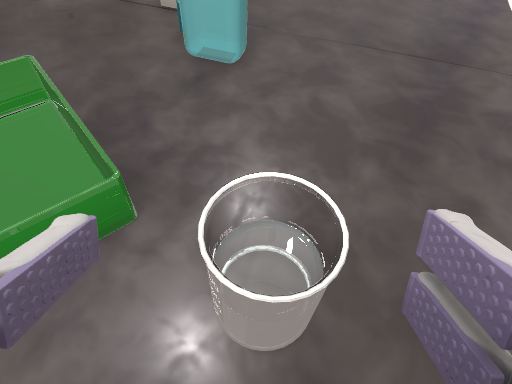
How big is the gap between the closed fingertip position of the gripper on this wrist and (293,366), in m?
0.125

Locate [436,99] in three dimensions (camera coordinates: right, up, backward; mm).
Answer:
(215, 110, -398)

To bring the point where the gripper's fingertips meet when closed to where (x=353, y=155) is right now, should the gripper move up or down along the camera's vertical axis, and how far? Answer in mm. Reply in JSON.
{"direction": "up", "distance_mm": 58}

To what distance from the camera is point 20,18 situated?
483 mm

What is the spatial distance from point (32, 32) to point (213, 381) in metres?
0.506

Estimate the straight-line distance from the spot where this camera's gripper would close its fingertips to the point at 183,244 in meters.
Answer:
0.148

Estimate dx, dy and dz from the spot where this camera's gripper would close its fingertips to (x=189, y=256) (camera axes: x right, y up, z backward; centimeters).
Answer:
(-5.1, -2.8, -12.9)

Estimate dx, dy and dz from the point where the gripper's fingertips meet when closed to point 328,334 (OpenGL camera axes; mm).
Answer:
(49, -74, -97)

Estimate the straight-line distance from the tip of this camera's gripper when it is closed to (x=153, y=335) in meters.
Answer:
0.135

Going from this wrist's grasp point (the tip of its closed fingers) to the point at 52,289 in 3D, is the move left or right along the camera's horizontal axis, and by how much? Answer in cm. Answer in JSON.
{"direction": "left", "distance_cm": 6.2}

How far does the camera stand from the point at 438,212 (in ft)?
0.380

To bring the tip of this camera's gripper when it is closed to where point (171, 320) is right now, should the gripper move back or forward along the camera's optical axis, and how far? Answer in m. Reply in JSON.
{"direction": "forward", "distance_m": 0.099}

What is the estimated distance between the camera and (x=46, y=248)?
10.1 cm

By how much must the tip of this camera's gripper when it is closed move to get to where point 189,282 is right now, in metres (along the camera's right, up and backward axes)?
(-0.048, -0.044, -0.116)

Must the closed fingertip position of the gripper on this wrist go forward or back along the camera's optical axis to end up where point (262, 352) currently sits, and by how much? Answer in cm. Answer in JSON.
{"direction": "forward", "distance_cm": 8.8}

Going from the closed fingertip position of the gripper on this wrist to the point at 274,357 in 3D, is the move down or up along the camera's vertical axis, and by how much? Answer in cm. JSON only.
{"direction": "down", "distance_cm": 8.5}

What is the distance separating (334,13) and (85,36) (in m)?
0.373

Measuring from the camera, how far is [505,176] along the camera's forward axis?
1.061ft

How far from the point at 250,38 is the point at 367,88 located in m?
0.182

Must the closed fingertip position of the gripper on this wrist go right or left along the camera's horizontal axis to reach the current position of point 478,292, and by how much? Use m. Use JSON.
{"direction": "right", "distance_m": 0.061}
